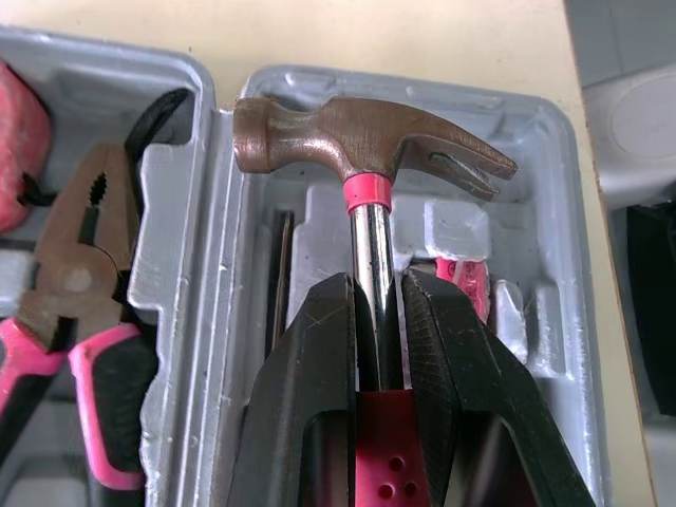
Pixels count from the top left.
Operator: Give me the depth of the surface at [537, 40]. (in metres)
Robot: 0.190 m
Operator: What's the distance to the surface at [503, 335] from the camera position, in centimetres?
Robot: 13.5 cm
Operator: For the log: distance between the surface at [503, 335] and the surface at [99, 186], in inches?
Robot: 5.4 in
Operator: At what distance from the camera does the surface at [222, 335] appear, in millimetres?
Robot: 116 mm
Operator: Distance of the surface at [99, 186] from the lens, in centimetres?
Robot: 12.9 cm
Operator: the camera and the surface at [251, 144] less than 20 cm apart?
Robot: yes
